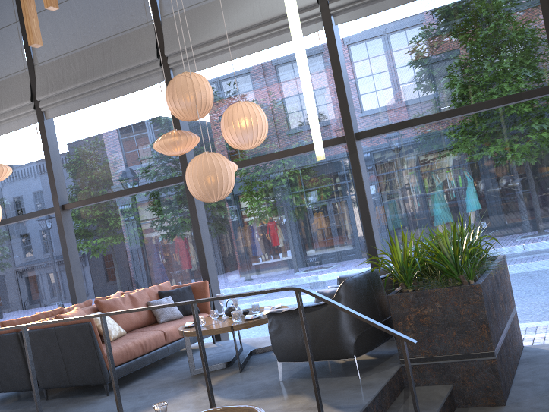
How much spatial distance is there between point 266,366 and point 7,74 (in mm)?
5739

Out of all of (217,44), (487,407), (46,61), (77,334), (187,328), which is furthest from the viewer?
(46,61)

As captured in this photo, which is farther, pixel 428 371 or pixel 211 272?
pixel 211 272

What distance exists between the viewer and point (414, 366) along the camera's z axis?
5.19m

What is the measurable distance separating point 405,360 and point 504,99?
367cm

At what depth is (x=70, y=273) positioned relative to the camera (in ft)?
28.9

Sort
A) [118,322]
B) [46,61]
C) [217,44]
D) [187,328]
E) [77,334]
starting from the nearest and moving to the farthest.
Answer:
1. [77,334]
2. [187,328]
3. [118,322]
4. [217,44]
5. [46,61]

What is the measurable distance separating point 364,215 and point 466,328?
2.34m

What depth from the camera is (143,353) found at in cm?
654

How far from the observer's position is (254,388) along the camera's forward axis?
5.31 m

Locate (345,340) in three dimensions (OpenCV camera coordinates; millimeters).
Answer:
(523, 1000, 5031)

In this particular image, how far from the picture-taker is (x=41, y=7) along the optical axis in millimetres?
8819

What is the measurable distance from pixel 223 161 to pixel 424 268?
2.05 metres

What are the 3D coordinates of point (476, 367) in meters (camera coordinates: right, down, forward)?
(1.48, 1.19, 5.01)

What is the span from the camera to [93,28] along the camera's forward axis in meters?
8.48

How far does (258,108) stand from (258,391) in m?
2.75

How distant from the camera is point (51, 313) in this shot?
270 inches

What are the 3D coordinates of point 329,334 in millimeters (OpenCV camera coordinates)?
(408, 967, 5060)

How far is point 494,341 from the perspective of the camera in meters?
5.04

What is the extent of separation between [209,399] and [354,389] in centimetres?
105

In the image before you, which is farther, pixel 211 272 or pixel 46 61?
pixel 46 61

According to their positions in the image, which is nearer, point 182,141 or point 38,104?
point 182,141

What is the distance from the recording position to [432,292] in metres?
5.11
